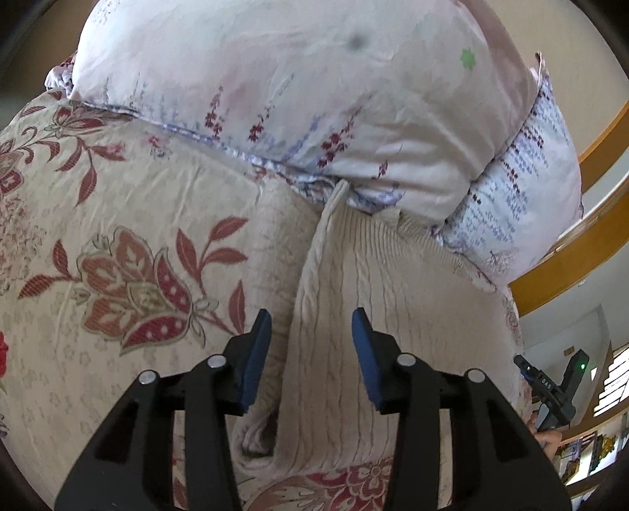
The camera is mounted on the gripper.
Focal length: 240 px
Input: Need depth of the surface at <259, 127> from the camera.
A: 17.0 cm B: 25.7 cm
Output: A
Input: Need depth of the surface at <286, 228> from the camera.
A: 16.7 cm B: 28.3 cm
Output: A
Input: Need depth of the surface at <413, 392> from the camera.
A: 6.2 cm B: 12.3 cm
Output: A
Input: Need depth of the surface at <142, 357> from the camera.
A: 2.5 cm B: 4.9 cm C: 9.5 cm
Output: C
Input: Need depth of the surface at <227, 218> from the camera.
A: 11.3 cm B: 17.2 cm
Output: B
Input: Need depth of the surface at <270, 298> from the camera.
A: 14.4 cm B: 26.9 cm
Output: A
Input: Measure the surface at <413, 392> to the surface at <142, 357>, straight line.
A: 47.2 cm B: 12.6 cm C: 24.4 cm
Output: B
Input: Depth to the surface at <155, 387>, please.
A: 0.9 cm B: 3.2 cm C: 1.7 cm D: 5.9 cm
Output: D
